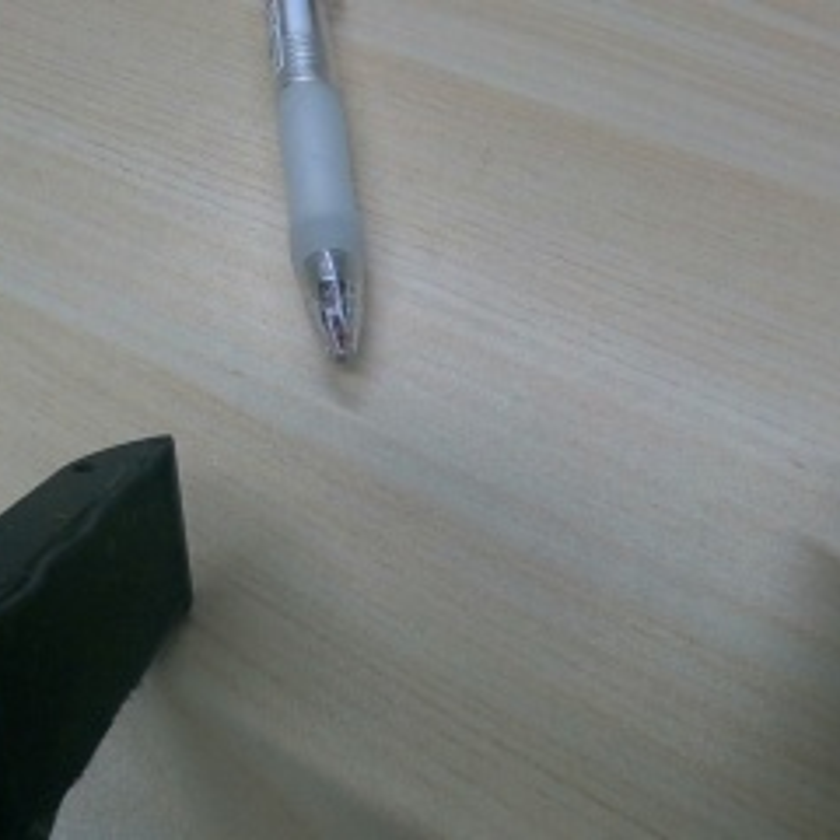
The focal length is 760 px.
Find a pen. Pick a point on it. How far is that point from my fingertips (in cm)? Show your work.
Where the fingertips would meet: at (524, 463), depth ≈ 11.2 cm
Pen: at (313, 120), depth ≈ 13.0 cm
Ahead = object depth - fingertip depth = 13.0 - 11.2 = 1.8 cm
Right of the fingertips ≈ -3.5 cm
Down from the fingertips ≈ -5.8 cm
Total distance = √(ahead² + right² + down²) = √(1.8² + (-3.5)² + (-5.8)²) = 7.0 cm
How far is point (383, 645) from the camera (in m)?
0.099
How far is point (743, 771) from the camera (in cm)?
9.3
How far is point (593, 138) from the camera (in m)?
0.141
